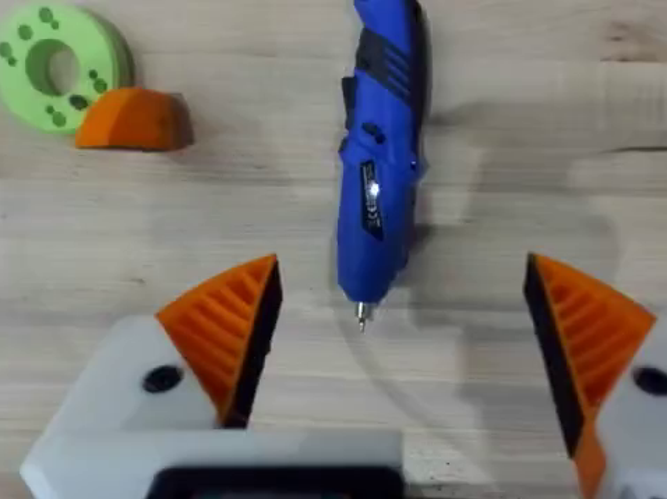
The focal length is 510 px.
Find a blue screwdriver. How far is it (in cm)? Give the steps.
Location: (385, 88)
Endpoints: (342, 163), (422, 167)
Apparent size = √((422 − 342)² + (167 − 163)²) = 80 px
Actual size ≈ 5.3 cm
Depth = focal length × actual size ÷ apparent size = 510 × 5.3 ÷ 80 = 33.8 cm
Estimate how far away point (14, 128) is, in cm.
37.5
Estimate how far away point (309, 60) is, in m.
0.358
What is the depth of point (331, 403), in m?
0.397
